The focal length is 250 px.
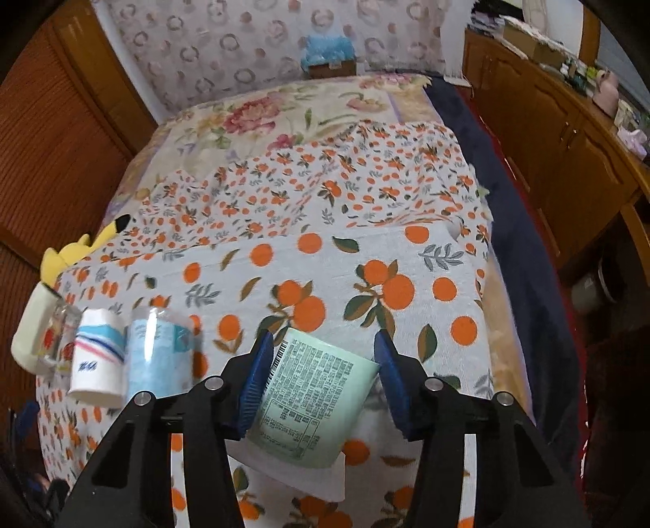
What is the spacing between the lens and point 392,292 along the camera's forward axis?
178 millimetres

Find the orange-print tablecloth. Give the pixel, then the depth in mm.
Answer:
(366,260), 192 mm

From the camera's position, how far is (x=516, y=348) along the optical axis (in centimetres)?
36.3

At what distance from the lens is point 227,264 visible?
21.2cm

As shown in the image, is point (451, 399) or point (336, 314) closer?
point (451, 399)

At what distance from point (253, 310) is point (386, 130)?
70.5cm

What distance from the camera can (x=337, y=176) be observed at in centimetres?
52.4

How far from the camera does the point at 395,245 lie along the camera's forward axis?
19.4 cm

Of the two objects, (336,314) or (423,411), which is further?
(336,314)

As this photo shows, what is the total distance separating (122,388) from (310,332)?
0.152 metres

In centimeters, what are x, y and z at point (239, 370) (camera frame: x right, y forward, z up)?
(-3.1, 8.4, -3.6)

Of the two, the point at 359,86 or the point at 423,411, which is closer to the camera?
the point at 423,411

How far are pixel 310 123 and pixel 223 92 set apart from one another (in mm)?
1364

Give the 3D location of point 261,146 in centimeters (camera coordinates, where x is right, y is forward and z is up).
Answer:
(-20.5, 72.7, 41.6)

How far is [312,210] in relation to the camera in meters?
0.478

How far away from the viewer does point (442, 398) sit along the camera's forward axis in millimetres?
68

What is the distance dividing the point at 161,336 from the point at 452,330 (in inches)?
7.96

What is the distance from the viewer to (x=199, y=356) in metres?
0.179

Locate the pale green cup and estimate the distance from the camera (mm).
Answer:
[315, 400], 89 mm
